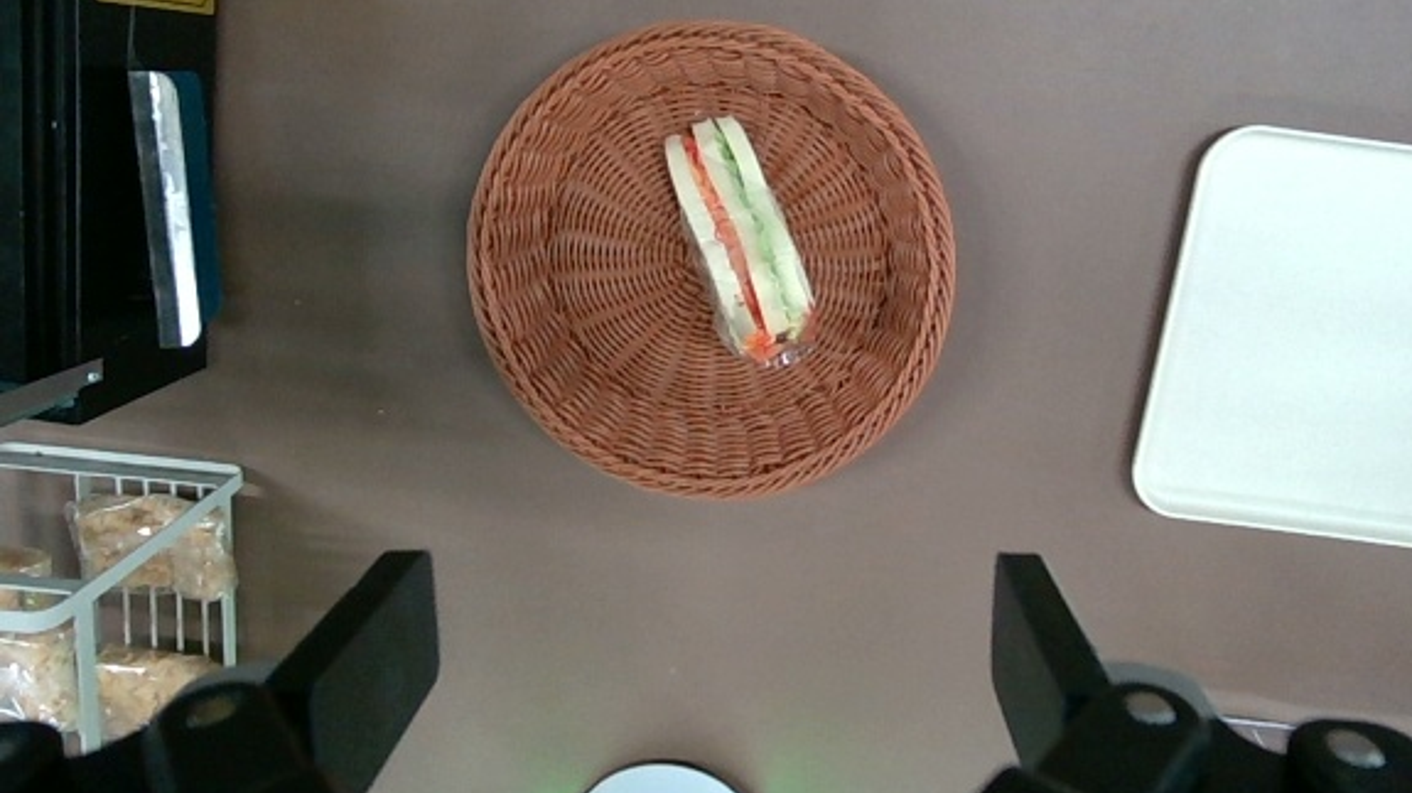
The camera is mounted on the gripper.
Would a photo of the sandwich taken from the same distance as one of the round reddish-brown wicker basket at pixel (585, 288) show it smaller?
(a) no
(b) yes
b
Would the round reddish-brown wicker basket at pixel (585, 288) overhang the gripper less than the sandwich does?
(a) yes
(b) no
b
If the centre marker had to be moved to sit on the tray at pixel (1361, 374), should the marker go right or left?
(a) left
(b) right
b
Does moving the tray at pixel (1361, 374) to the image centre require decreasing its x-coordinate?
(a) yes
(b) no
a
